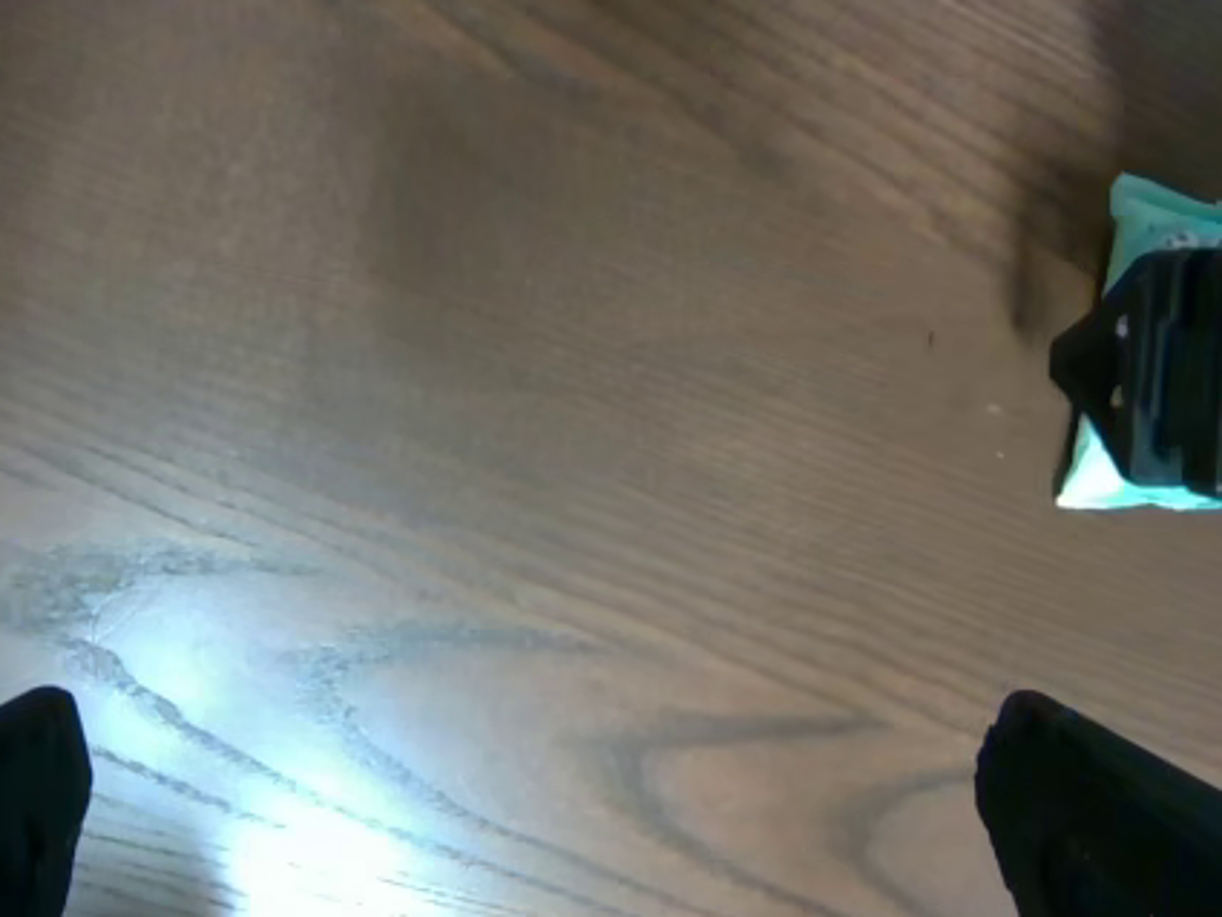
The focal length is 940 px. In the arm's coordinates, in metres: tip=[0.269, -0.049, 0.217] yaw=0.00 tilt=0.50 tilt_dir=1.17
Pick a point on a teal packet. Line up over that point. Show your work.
Teal packet: at (1163, 219)
Going straight down, the gripper lands at: (390, 510)
Offset right in the image ≈ 0.286 m
Offset up in the image ≈ 0.109 m
Image right, in the arm's axes = (cos(yaw), sin(yaw)) = (cos(0.00), sin(0.00)) = (1.000, 0.000)
Image up, in the arm's axes = (-sin(yaw), cos(yaw)) = (0.000, 1.000)
Move = offset right × image right + offset up × image up = 0.286 × (1.000, 0.000) + 0.109 × (0.000, 1.000) = (0.286, 0.109) m
New position = tip + move = (0.269, -0.049) + (0.286, 0.109) = (0.555, 0.060) m
Length of the move = √(0.286² + 0.109²) = 0.306 m
Lined up before the move (within 0.02 m)? 0.306 ≥ 0.02, so no
